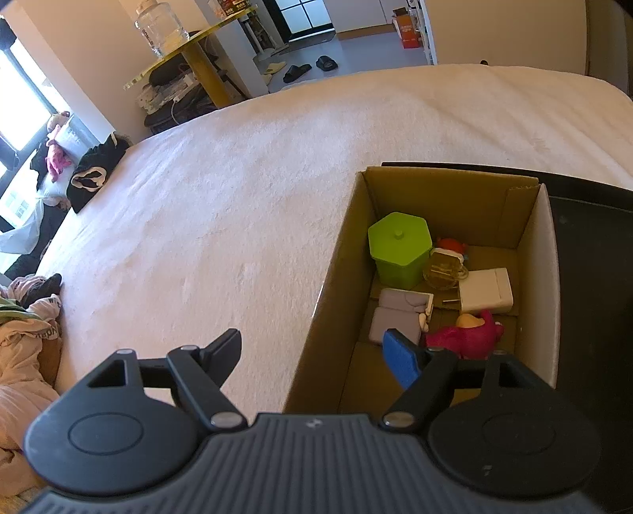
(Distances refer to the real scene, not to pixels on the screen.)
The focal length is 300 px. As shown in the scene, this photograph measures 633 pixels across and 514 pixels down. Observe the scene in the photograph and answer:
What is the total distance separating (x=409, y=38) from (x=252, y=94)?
1.16 meters

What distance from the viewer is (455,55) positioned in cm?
108.4

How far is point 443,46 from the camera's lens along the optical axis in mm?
1058

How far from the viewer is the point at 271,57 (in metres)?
2.40

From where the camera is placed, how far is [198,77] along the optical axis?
87.2 centimetres

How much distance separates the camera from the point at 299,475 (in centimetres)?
4.4

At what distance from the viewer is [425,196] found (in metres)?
0.23

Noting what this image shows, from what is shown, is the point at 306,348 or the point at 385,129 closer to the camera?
the point at 306,348

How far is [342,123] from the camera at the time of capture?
464mm

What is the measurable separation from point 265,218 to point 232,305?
12.9 cm

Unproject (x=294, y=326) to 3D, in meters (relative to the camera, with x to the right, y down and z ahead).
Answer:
(-0.019, 0.063, 0.289)

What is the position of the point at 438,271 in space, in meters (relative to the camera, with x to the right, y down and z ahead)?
(0.102, 0.007, 0.224)

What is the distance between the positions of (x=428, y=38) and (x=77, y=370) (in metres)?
1.92

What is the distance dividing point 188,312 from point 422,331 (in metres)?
0.28

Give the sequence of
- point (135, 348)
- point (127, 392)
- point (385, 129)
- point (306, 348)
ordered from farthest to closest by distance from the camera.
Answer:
point (385, 129) > point (135, 348) > point (306, 348) > point (127, 392)

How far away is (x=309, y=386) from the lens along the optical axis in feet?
0.58

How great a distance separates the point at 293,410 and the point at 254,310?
0.552ft

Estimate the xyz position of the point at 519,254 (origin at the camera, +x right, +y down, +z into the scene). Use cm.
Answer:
(18.8, -0.8, 22.0)

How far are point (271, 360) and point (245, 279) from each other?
0.11 meters

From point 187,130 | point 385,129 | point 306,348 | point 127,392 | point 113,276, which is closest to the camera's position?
point 127,392

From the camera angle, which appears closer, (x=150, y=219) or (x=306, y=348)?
(x=306, y=348)

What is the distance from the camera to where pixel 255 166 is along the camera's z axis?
0.48m
